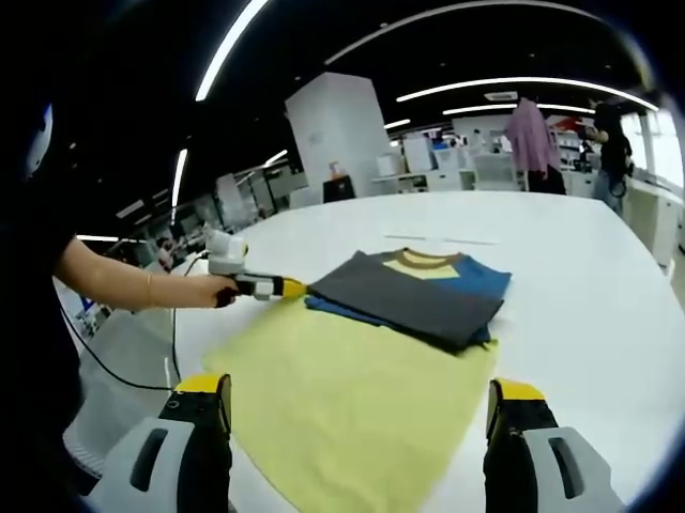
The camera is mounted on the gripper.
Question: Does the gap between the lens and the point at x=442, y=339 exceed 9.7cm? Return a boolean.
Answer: true

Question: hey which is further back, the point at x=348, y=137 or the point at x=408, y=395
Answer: Of the point at x=348, y=137 and the point at x=408, y=395, the one farther from the camera is the point at x=348, y=137.

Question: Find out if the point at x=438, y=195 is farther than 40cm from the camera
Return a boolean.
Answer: true

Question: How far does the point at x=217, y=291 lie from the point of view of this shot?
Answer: The distance between the lens and the point at x=217, y=291 is 33.9cm.

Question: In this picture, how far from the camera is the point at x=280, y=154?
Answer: Measured from the camera, the point at x=280, y=154 is 450.6cm away.

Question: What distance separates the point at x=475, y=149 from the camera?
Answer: The camera is separated from the point at x=475, y=149 by 176.8cm.

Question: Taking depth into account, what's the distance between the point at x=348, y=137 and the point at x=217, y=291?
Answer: Going straight from the point at x=348, y=137 to the point at x=217, y=291 covers 299.7cm.

